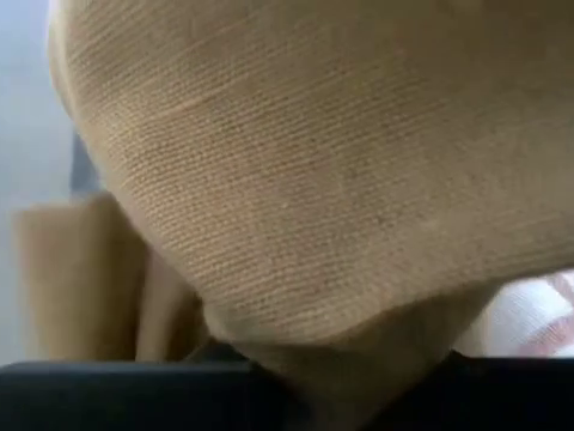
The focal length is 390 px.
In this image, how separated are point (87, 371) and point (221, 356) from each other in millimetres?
28

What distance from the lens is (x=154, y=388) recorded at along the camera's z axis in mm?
35

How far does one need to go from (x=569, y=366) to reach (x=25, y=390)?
0.051 metres

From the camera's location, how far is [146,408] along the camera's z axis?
3.6cm

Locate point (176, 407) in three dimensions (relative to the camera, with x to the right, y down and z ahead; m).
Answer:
(-0.011, 0.018, 0.036)

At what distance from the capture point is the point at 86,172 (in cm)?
22.7

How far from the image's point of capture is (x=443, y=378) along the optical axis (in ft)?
0.142

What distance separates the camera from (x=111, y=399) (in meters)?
0.035

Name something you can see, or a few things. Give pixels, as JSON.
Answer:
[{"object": "brown towel", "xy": [355, 180]}]

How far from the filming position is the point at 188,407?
0.036 meters

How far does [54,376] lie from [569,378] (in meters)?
0.048

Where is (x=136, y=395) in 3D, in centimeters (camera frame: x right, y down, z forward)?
(-1.4, 1.7, 3.5)

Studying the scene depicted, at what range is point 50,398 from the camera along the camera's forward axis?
35 mm

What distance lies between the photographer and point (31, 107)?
0.241m
